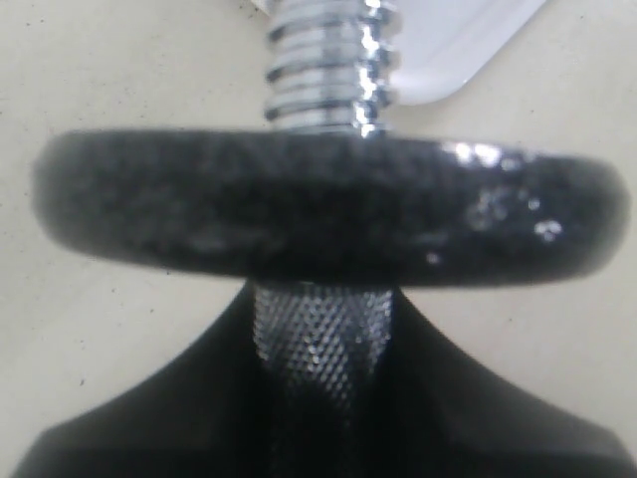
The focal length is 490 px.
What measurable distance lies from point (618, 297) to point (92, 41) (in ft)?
0.768

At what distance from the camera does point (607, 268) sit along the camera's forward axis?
180mm

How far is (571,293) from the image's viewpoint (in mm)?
178

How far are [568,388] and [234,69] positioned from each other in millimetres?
176

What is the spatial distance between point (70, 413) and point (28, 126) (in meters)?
0.115

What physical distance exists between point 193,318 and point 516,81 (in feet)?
0.524

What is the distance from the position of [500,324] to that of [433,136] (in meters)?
0.076

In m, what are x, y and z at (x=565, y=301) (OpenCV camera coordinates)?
(0.089, 0.030, 0.177)

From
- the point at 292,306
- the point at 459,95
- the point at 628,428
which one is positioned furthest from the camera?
the point at 459,95

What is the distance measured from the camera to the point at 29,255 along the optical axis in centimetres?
18.7

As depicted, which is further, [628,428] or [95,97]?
[95,97]

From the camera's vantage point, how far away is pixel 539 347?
0.173 meters

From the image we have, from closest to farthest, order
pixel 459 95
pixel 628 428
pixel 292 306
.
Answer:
pixel 292 306 < pixel 628 428 < pixel 459 95

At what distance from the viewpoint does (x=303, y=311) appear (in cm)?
8.0

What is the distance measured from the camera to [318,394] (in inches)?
3.18

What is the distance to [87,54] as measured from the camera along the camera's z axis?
0.701ft

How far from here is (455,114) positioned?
0.657 ft

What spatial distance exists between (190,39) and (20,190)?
93 millimetres

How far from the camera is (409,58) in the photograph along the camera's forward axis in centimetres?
20.8

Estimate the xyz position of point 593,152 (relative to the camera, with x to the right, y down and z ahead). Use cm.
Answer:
(10.8, -2.5, 19.4)

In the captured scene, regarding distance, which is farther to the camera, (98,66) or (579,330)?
(98,66)

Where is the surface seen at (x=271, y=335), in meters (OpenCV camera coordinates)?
(-0.008, 0.020, 0.083)

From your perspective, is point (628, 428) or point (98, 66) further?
point (98, 66)
